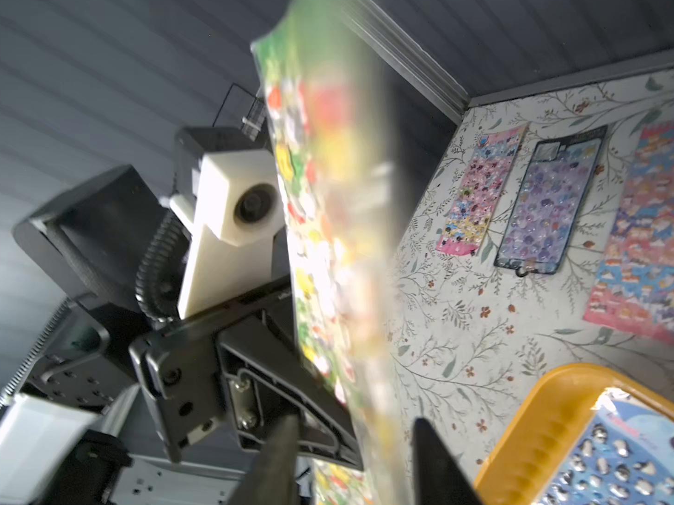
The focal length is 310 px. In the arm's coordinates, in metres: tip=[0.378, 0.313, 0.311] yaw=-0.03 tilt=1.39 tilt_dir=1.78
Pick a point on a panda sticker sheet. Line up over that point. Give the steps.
Panda sticker sheet: pixel (643, 481)
Spot straight below the gripper: (358, 435)
Error right in the image ≈ -0.007 m, ignoring height (the point only appears right of the landing spot because of the viewpoint)
Error up in the image ≈ 0.028 m, ignoring height (the point only appears below the landing spot because of the viewpoint)
Image right, in the arm's axes = (cos(yaw), sin(yaw)) = (cos(-0.03), sin(-0.03)) = (1.000, -0.030)
Image up, in the arm's axes = (-sin(yaw), cos(yaw)) = (0.030, 1.000)
Move = error right × image right + error up × image up = -0.007 × (1.000, -0.030) + 0.028 × (0.030, 1.000) = (-0.006, 0.028) m
New position = tip + move = (0.378, 0.313) + (-0.006, 0.028) = (0.372, 0.341) m
Length of the move = √((-0.006)² + 0.028²) = 0.029 m
Lined up to begin with (within 0.02 m)? 0.029 ≥ 0.02, so no
